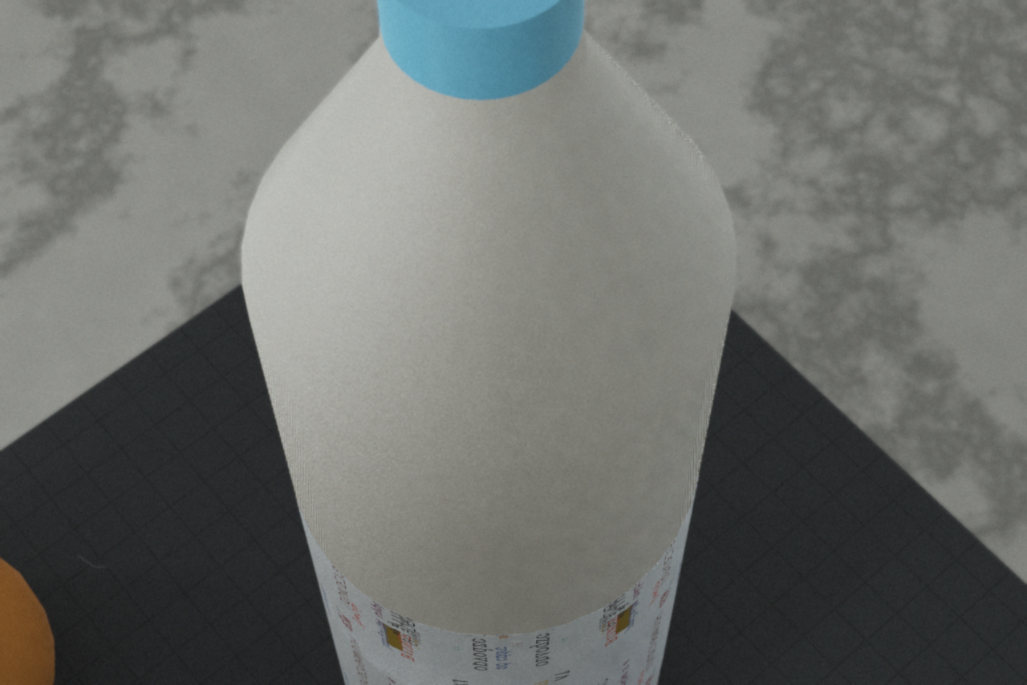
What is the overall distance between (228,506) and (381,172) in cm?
29.2

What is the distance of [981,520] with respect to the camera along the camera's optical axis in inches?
54.90

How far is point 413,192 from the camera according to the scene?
10.76 inches

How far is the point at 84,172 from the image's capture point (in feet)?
5.119

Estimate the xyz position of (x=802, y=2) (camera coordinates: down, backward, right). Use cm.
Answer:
(-31.2, -164.9, 26.5)

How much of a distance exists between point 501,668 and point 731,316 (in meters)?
0.226

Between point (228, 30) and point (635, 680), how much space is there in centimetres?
128.9

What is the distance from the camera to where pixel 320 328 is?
0.296 meters

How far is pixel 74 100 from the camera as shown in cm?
159.8

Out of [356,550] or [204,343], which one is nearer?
[356,550]

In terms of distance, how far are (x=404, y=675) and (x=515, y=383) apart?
0.134 m

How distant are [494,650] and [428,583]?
1.34 inches

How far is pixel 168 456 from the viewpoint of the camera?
0.558m

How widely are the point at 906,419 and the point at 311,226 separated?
1.199m

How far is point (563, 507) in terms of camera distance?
31.6 cm

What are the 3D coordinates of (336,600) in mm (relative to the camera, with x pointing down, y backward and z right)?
(57, -396, -39)

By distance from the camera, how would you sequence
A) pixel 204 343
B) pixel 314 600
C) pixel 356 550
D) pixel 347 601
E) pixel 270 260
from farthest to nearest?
pixel 204 343 → pixel 314 600 → pixel 347 601 → pixel 356 550 → pixel 270 260

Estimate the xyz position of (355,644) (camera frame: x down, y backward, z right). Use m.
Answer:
(0.069, -0.411, -0.036)

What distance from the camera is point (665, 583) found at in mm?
396

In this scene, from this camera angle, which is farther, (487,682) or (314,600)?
(314,600)

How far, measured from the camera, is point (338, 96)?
0.290 m

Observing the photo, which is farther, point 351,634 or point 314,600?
point 314,600

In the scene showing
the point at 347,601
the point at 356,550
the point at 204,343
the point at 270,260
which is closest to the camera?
the point at 270,260
